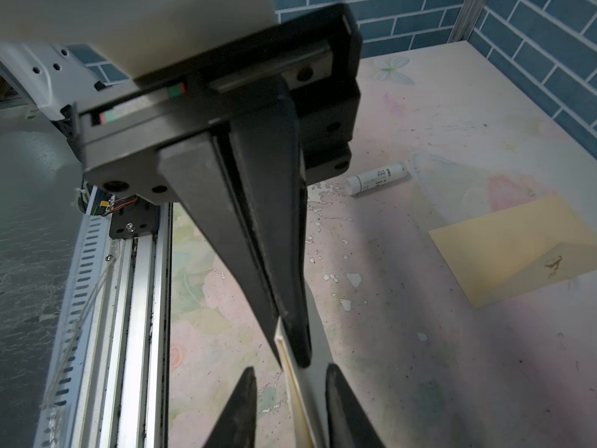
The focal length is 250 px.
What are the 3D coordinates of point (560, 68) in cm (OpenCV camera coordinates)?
(48.8, -27.2, 50.8)

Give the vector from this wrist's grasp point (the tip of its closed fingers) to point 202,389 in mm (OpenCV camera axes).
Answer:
(-107, 125, 187)

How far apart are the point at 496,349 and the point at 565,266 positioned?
16.1 cm

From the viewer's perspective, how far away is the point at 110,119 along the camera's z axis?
8.0 cm

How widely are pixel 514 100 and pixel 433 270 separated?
1.384 feet

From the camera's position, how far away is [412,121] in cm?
50.6

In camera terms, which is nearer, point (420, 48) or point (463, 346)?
point (463, 346)

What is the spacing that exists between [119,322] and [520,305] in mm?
516

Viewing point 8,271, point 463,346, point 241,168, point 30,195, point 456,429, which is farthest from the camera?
point 30,195

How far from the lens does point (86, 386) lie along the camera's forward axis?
279 millimetres

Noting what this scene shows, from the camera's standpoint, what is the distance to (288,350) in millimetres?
80

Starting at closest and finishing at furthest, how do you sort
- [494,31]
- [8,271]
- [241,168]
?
[241,168] → [8,271] → [494,31]

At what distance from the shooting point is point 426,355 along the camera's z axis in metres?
0.298

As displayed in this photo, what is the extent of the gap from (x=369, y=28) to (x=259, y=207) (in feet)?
2.368

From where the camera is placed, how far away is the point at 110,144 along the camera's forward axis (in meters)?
0.078

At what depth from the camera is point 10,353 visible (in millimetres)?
294

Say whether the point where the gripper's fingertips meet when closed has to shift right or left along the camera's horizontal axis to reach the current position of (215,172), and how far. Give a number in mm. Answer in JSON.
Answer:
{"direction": "left", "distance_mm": 21}

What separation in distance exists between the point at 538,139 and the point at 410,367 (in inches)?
18.16

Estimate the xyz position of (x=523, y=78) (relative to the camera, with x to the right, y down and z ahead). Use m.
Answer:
(0.476, -0.290, 0.572)

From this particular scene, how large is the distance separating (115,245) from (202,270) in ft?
0.478

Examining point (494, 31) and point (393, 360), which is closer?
point (393, 360)

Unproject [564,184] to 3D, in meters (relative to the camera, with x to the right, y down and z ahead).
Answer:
(0.424, -0.060, 0.426)

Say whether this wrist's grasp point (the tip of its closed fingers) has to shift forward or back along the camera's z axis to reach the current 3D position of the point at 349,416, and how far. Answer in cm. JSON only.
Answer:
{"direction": "back", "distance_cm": 2.4}

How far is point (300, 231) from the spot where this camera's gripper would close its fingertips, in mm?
52

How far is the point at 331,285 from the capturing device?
34.0 cm

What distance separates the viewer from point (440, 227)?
38.6 cm

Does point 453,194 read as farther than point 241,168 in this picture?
Yes
